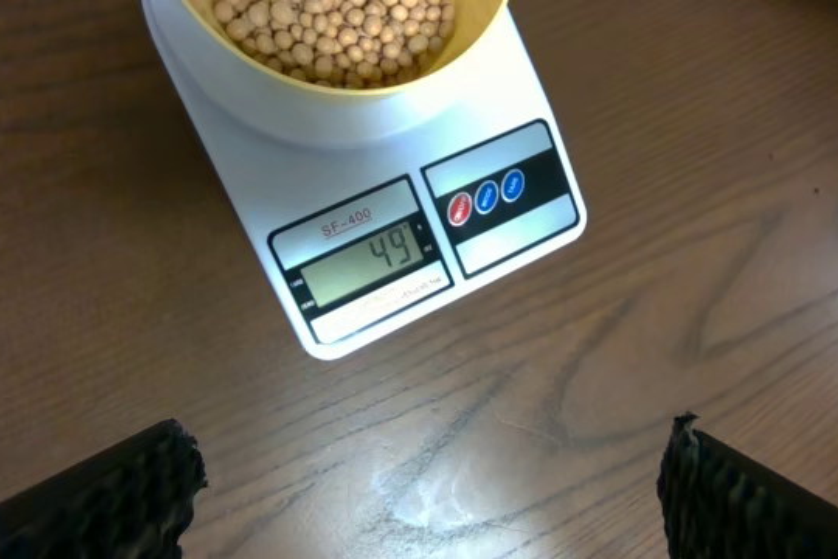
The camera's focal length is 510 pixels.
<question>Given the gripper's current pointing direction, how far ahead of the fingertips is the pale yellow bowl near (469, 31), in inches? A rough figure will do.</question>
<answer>Looks like 5 inches.</answer>
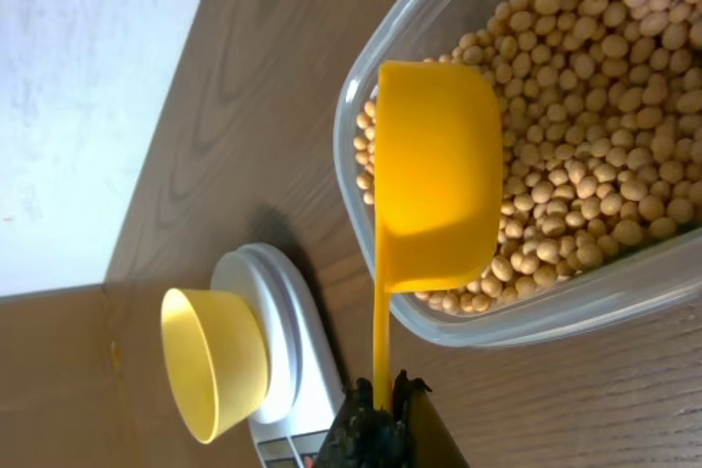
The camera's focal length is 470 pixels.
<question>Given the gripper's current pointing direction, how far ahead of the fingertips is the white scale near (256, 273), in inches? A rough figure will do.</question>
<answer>Looks like 9 inches.</answer>
